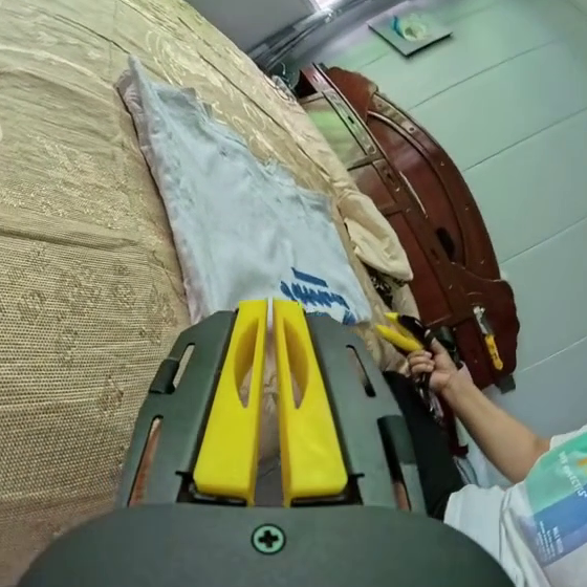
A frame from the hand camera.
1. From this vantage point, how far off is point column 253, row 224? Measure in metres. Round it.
Point column 253, row 224 lies at roughly 0.7 m from the camera.
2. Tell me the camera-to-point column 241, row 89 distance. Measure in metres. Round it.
Looking through the camera, point column 241, row 89 is about 1.5 m away.
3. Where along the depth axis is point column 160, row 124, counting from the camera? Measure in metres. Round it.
In this image, the depth of point column 160, row 124 is roughly 0.5 m.
